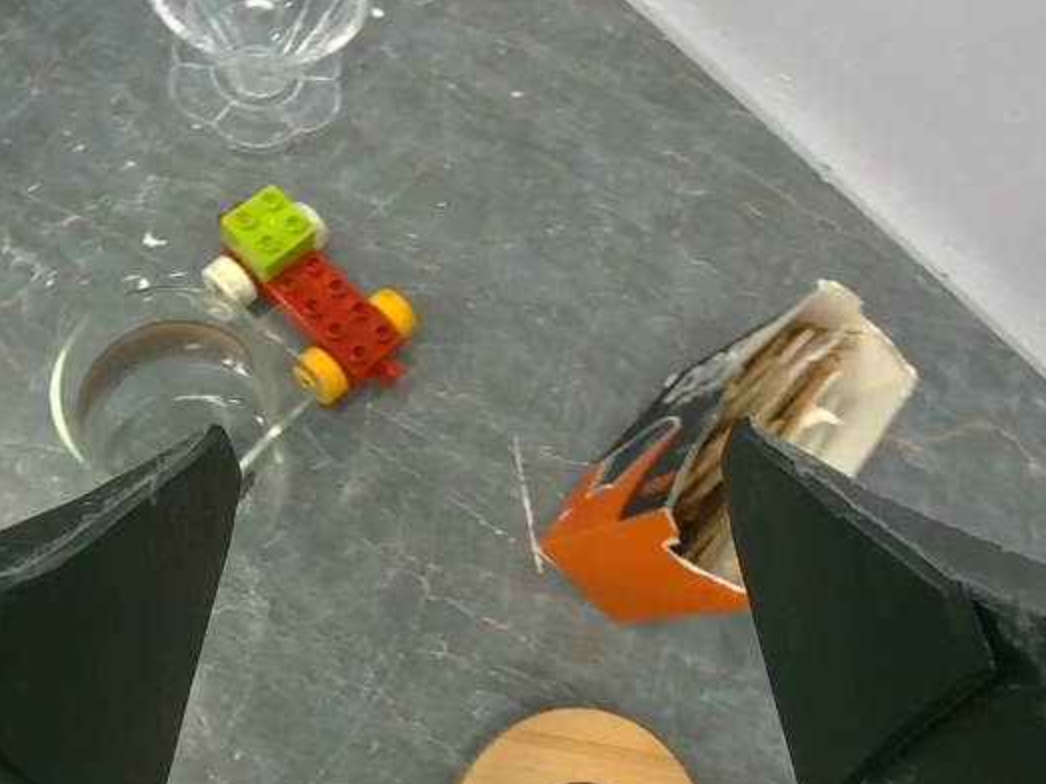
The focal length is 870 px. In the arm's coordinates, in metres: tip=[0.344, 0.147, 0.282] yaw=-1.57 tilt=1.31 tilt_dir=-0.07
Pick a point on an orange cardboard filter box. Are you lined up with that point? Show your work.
Orange cardboard filter box: at (613, 537)
Where the gripper would land if it went straight down: (324, 618)
Error right in the picture ≈ 0.106 m
Error up in the picture ≈ 0.026 m
Picture right, in the arm's axes = (cos(yaw), sin(yaw)) = (cos(-1.57), sin(-1.57)) = (0.001, -1.000)
Picture up, in the arm's axes = (-sin(yaw), cos(yaw)) = (1.000, 0.001)
Move = error right × picture right + error up × picture up = 0.106 × (0.001, -1.000) + 0.026 × (1.000, 0.001) = (0.026, -0.106) m
Target = tip + move = (0.344, 0.147) + (0.026, -0.106) = (0.370, 0.041) m
Distance to move = √(0.026² + (-0.106)²) = 0.109 m
Lined up (within 0.02 m)? 0.109 ≥ 0.02, so no
